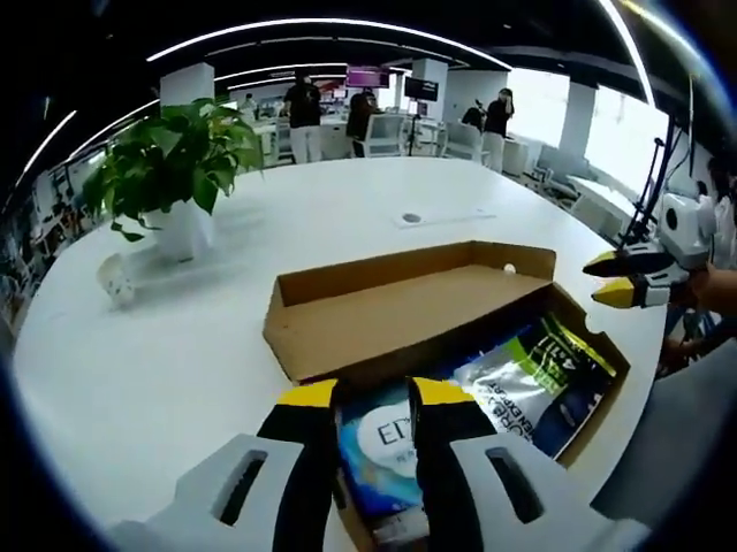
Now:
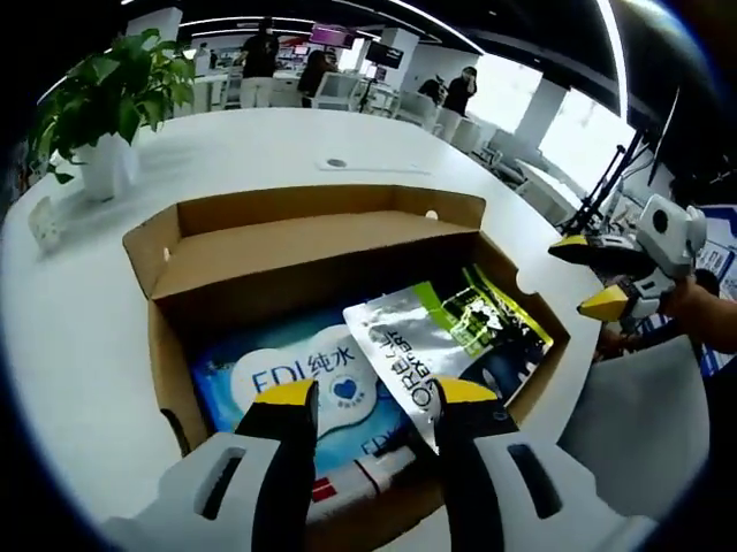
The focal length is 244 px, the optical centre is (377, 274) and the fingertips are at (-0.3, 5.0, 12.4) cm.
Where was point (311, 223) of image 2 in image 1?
[408, 290]
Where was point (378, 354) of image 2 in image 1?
[483, 402]
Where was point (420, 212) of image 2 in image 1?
[498, 265]
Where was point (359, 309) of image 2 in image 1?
[466, 369]
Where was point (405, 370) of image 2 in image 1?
[503, 413]
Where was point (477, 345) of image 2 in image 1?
[556, 385]
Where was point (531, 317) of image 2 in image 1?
[598, 354]
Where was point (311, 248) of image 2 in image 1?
[420, 322]
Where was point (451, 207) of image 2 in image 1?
[526, 260]
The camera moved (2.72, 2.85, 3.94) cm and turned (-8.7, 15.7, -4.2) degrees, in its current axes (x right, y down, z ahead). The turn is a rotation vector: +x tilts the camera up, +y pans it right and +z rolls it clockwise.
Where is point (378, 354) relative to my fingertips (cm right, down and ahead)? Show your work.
Match in image 1: (483, 402)
Lens distortion: too large to triangulate
Estimated depth: about 14.7 cm
Right of the camera: about 0.1 cm
Down from the camera: about 5.1 cm
From the fingertips = (right, down, depth) - fingertips = (0.1, 5.1, 14.7) - (-0.3, 5.0, 12.4) = (0.4, 0.1, 2.3) cm
Between the fingers? no
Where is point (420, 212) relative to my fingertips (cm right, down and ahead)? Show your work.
Match in image 1: (498, 265)
Lens distortion: too large to triangulate
Estimated depth: about 31.6 cm
Right of the camera: about 5.9 cm
Down from the camera: about -8.3 cm
From the fingertips = (right, down, depth) - fingertips = (5.9, -8.3, 31.6) - (-0.3, 5.0, 12.4) = (6.2, -13.3, 19.2) cm
Between the fingers? no
